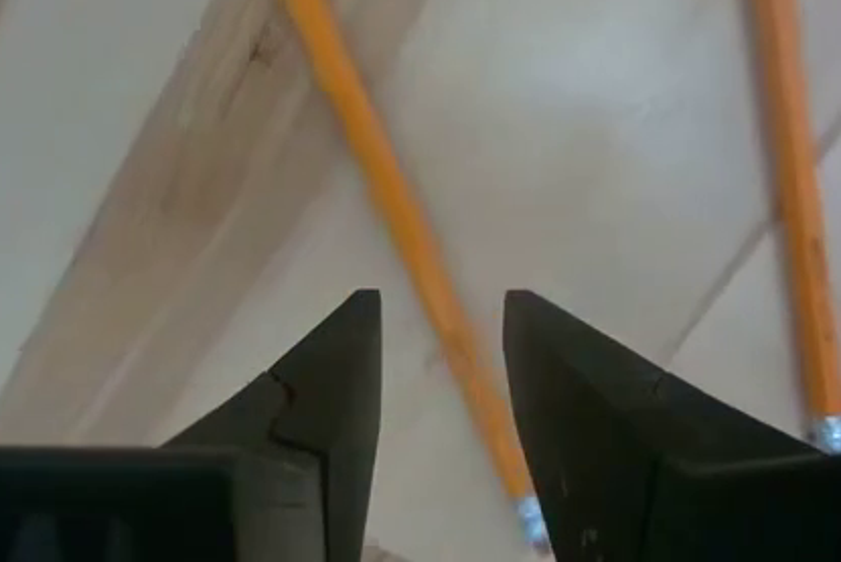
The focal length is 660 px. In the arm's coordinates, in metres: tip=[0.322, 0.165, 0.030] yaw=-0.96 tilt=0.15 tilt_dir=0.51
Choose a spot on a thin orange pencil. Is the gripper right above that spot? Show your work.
Thin orange pencil: pixel (361, 136)
Spot straight below the gripper: (425, 247)
Gap right in the picture ≈ -0.014 m
Gap up in the picture ≈ 0.024 m
Picture right, in the arm's axes = (cos(yaw), sin(yaw)) = (cos(-0.96), sin(-0.96)) = (0.574, -0.819)
Picture up, in the arm's axes = (-sin(yaw), cos(yaw)) = (0.819, 0.574)
Move = gap right · picture right + gap up · picture up = -0.014 · (0.574, -0.819) + 0.024 · (0.819, 0.574) = (0.012, 0.025) m
New position = tip + move = (0.322, 0.165) + (0.012, 0.025) = (0.334, 0.190) m
Distance to move = √(0.012² + 0.025²) = 0.028 m
Lined up (within 0.02 m)? 0.028 ≥ 0.02, so no
